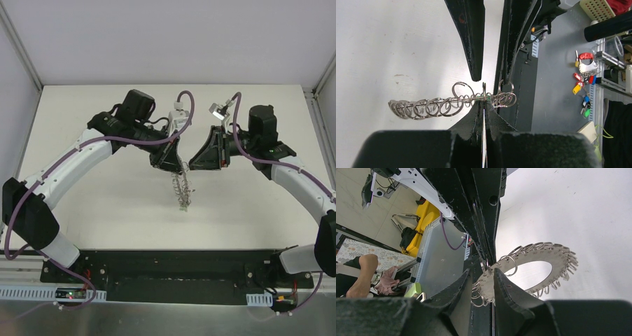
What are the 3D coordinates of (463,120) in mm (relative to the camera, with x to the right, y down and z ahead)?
(-14, 22, 93)

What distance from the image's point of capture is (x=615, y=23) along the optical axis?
0.574 m

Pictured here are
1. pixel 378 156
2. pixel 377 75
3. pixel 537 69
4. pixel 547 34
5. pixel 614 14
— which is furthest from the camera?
pixel 614 14

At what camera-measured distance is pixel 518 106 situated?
1.499 ft

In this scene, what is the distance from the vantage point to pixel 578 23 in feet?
2.133

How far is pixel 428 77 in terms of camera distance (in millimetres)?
341

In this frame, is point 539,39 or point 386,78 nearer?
point 386,78

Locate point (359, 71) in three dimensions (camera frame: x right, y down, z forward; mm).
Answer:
(-238, -26, 282)

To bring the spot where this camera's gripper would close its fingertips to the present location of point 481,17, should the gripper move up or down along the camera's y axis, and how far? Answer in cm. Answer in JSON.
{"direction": "up", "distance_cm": 7.4}

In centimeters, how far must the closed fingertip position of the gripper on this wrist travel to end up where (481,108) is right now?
3.3

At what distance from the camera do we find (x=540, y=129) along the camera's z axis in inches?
19.65

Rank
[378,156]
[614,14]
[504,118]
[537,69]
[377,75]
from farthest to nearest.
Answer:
[614,14]
[537,69]
[504,118]
[377,75]
[378,156]

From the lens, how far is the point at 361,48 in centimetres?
28.5

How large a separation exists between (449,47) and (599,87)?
703 millimetres

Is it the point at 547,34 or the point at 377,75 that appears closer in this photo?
the point at 377,75

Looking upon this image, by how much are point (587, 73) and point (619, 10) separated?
0.313 meters

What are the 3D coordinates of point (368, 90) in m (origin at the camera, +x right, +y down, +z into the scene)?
(-0.225, 0.011, 0.286)

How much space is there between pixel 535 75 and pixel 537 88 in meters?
0.041

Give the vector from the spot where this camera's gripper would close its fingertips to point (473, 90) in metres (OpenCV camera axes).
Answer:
(-0.029, -0.005, 0.243)

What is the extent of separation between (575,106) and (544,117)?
0.179 metres

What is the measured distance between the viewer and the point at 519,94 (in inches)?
18.29

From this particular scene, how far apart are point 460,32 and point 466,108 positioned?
0.291 meters

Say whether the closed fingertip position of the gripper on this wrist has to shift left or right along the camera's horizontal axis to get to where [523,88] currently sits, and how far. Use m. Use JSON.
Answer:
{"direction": "right", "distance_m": 0.119}

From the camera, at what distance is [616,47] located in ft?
2.195

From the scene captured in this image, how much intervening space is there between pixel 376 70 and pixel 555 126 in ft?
1.791

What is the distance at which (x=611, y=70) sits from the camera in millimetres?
749
